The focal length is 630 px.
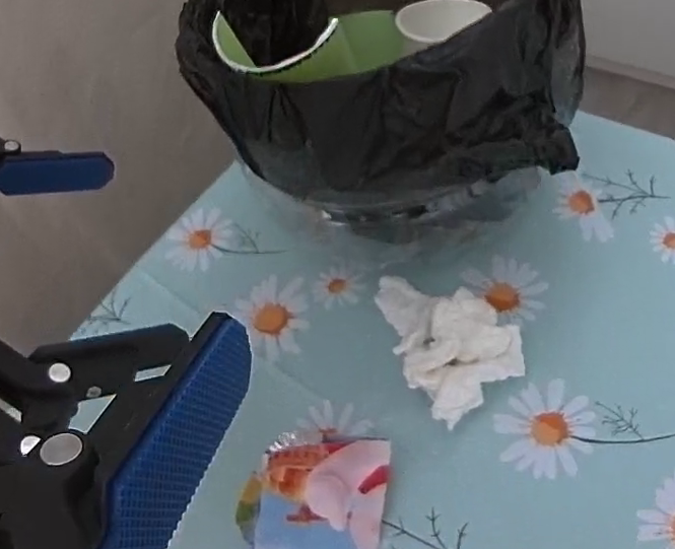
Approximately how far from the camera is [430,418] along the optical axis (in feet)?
1.225

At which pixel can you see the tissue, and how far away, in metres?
(457,348), 0.356 metres

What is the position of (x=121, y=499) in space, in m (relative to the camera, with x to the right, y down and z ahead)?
(-0.031, 0.032, 0.079)

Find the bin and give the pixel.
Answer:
(386, 74)

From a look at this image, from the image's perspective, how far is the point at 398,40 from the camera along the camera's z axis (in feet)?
1.513

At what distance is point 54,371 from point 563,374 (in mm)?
292

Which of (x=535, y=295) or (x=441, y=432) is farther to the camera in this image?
(x=535, y=295)

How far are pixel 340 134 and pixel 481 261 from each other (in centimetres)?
16.6

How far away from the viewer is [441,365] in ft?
1.158

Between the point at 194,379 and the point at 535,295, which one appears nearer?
the point at 194,379

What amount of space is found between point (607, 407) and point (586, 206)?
160 millimetres

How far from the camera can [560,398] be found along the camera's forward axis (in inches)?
14.06

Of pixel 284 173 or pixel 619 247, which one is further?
pixel 619 247

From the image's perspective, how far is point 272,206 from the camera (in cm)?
50.9

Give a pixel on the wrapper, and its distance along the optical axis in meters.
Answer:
(325, 510), 0.338 meters

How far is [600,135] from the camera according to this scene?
1.527ft

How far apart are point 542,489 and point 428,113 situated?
0.218 meters

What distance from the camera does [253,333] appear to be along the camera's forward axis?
1.456 feet

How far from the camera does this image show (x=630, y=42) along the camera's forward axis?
140.1 centimetres

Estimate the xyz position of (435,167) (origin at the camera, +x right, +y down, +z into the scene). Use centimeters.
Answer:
(5.0, -5.4, 31.2)
